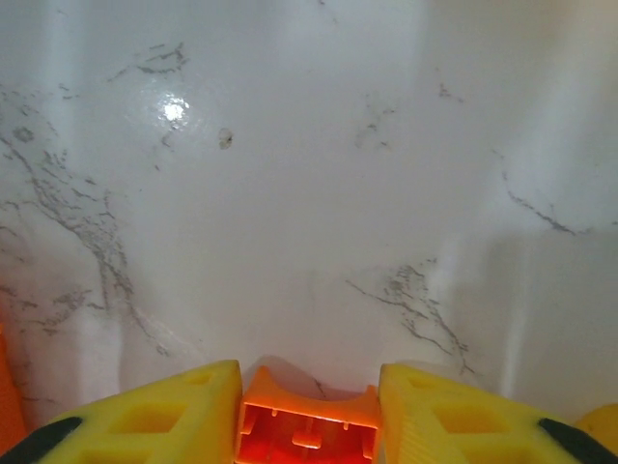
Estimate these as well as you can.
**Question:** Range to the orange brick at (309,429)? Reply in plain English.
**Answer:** Maybe 8.5 cm.

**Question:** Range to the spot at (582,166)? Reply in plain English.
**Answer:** Maybe 9.1 cm.

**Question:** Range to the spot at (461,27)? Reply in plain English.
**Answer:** Maybe 9.2 cm.

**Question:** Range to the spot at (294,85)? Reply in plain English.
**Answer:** Maybe 9.6 cm.

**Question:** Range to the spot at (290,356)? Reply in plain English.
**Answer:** Maybe 10.1 cm.

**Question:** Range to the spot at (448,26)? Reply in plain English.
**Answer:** Maybe 9.2 cm.

